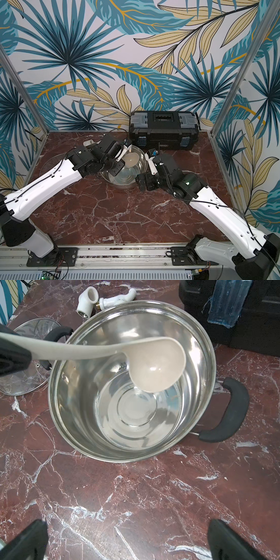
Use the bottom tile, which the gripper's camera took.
Query: Right or left: which way to slide the gripper toward the black handle located at (229,412)?
Result: Right.
Query: Would moving the gripper 8 centimetres in its pointing direction leave it still before the black handle located at (229,412)? Yes or no?
Result: Yes.
